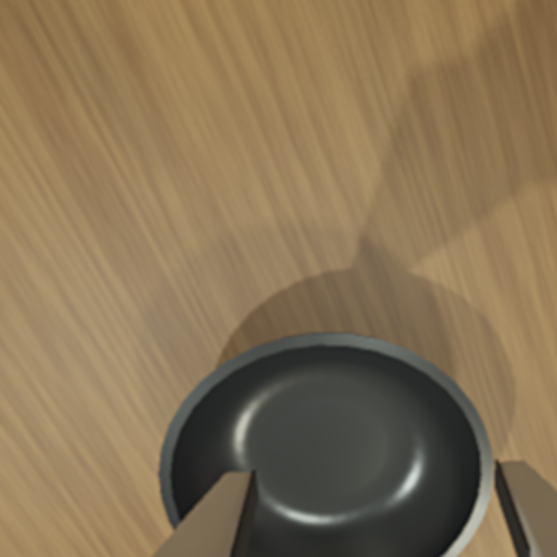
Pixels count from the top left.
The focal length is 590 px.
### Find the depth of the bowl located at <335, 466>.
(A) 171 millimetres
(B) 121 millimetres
(A)

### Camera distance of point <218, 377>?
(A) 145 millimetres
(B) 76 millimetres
(A)

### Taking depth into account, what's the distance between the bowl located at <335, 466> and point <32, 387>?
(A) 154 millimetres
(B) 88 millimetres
(B)

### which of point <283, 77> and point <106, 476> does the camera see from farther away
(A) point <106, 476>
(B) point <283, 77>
(A)

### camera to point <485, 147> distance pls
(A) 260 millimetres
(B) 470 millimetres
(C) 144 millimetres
(C)

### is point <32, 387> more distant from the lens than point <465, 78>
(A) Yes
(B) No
(A)

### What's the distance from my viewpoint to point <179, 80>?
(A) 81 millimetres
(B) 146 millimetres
(B)

